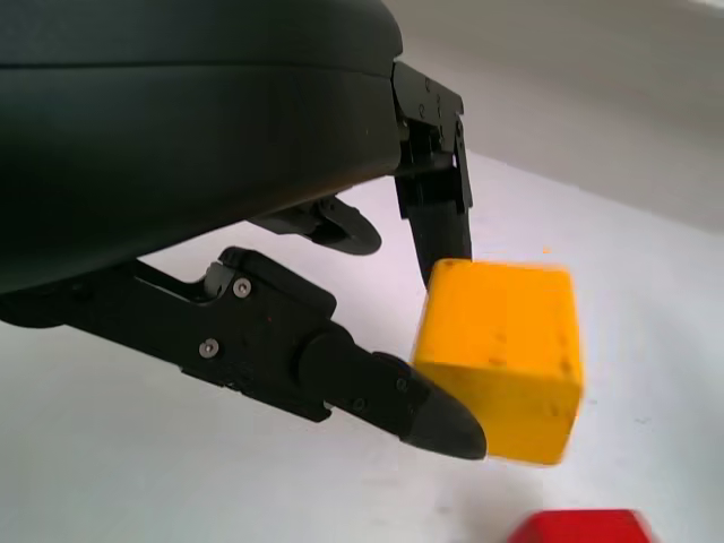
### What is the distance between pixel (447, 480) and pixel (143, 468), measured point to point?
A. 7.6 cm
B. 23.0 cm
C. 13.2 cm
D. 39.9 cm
C

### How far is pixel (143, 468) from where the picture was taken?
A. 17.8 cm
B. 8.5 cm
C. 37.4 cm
A

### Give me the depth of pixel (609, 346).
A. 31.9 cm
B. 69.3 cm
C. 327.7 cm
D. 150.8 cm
A

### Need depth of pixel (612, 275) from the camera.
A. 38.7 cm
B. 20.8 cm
A

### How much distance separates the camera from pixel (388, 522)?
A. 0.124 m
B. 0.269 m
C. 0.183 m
C

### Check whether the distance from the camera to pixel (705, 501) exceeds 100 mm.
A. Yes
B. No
A

